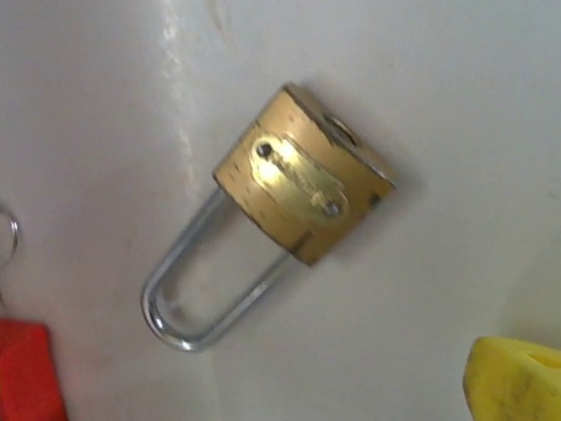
If the small brass padlock @ <306, 188> were pulled directly toward the small red padlock @ <17, 389>, would it move to the left or right in the image?
left
If you set aside whichever of the small red padlock @ <17, 389> and the small brass padlock @ <306, 188> is farther from the camera, is the small red padlock @ <17, 389> what remains?
no
To give the small red padlock @ <17, 389> more sideways clearance from the small brass padlock @ <306, 188>, which way should the small red padlock @ <17, 389> be slid in the image, left or right?
left
